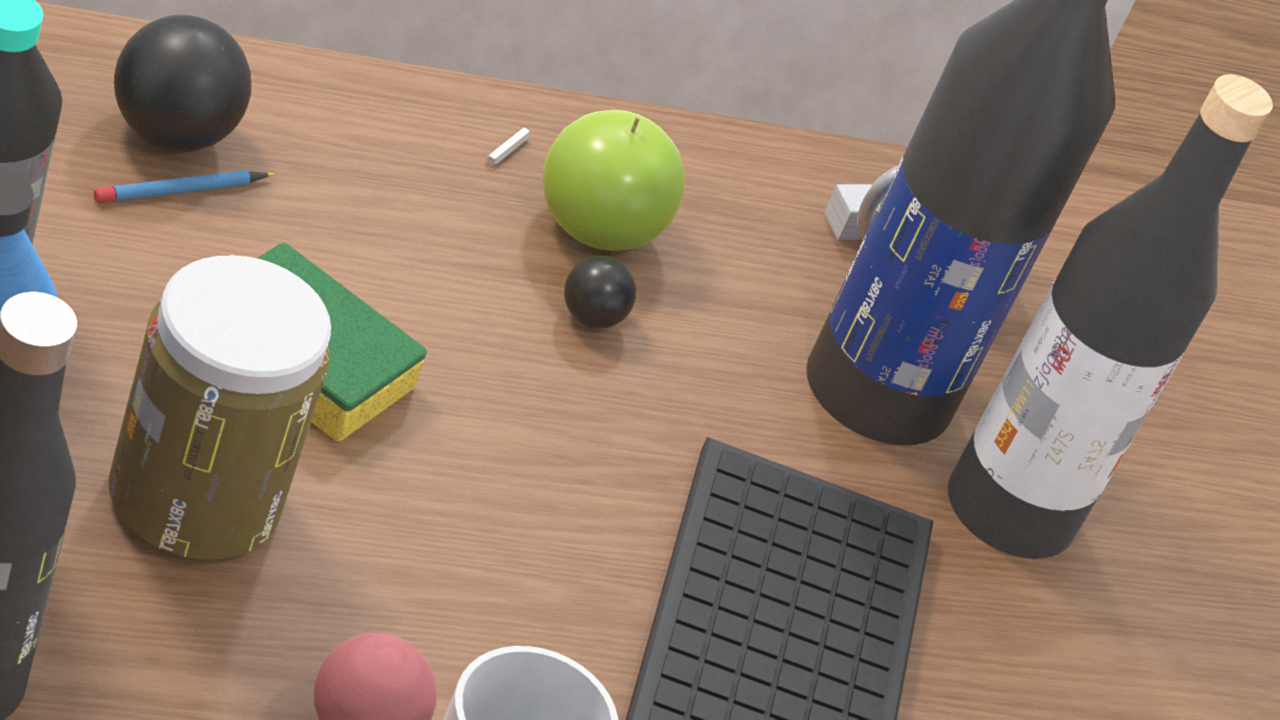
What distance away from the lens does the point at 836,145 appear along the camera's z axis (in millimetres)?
1821

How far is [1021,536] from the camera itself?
5.237ft

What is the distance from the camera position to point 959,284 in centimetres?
155.9

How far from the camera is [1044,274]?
1.79 meters

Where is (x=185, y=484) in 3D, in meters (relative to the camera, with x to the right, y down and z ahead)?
(-0.213, 0.058, 1.392)

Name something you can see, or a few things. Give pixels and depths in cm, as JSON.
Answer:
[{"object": "bottle", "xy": [1105, 342], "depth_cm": 150.2}]

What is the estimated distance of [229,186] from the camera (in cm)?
162.7

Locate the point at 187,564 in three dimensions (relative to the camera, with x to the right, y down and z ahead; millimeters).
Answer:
(-218, 99, 1430)

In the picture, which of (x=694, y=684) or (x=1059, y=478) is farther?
(x=1059, y=478)

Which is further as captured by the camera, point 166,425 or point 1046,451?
point 1046,451

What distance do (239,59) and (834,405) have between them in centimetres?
37.6

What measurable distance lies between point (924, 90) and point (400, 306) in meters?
0.78

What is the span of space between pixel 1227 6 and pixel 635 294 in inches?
80.59

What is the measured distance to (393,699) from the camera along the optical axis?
134.4cm

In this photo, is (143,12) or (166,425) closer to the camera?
(166,425)

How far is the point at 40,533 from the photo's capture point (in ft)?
4.08

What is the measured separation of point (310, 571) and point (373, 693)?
12.5cm

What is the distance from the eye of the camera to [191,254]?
1584mm
